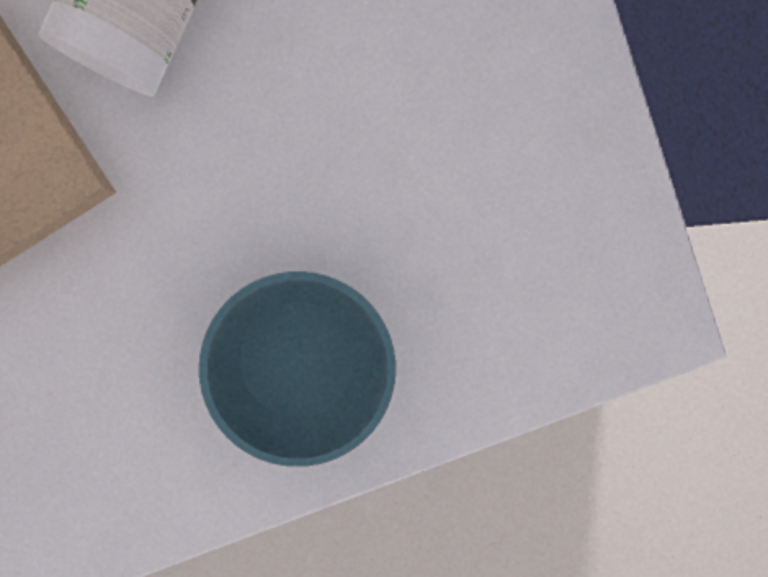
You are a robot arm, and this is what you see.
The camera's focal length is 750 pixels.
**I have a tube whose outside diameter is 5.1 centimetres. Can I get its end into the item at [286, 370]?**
Yes.

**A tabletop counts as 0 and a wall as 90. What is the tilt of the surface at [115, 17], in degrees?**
15 degrees.

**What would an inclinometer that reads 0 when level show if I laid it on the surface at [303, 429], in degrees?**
57 degrees.

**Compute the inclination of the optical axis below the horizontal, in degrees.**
83 degrees.

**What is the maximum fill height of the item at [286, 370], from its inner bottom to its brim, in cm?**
3.6 centimetres.

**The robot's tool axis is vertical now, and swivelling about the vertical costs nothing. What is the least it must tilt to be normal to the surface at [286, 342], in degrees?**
0 degrees.

